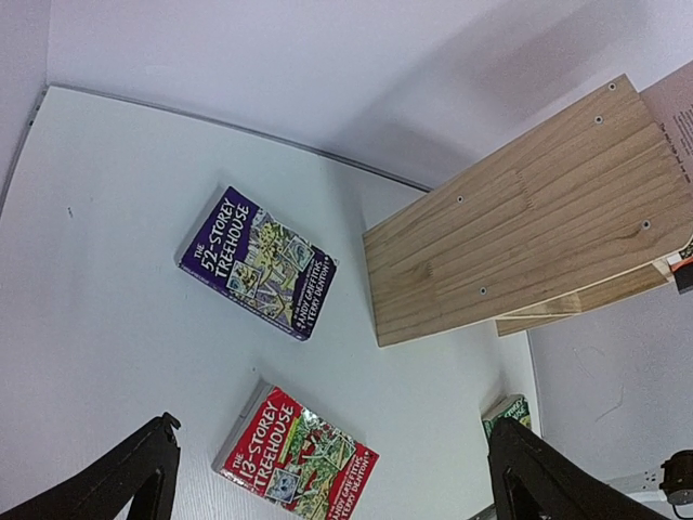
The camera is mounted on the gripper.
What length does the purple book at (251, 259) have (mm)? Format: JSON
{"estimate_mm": 195}
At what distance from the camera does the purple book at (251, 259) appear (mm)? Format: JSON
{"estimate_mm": 473}
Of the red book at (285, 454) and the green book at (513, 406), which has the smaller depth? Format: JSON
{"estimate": "red book"}
